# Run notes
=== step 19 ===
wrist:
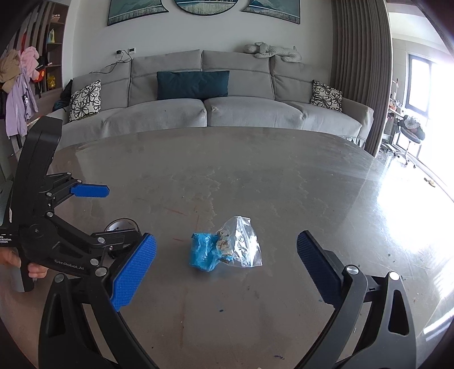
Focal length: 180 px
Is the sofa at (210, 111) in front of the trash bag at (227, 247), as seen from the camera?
no
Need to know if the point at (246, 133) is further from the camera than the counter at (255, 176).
yes
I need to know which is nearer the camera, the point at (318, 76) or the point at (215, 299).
the point at (215, 299)
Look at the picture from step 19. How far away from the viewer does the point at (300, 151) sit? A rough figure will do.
420 mm
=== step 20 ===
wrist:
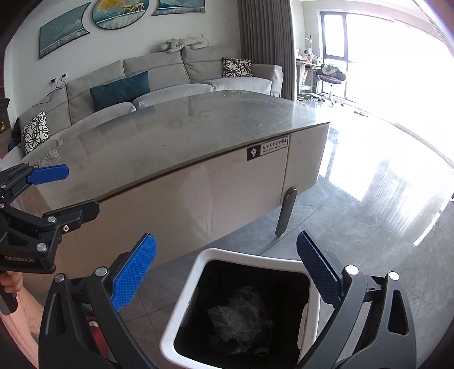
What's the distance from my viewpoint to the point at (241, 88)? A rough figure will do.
1577 mm
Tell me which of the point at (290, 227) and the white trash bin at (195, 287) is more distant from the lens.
the point at (290, 227)
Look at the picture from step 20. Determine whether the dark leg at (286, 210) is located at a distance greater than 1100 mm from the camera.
no
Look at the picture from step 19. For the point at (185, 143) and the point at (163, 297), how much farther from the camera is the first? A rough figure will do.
299 mm
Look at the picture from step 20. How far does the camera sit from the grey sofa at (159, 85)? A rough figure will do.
1590 mm
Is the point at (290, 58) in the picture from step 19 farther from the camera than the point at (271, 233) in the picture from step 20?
yes
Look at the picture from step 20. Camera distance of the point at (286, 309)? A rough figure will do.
260 mm
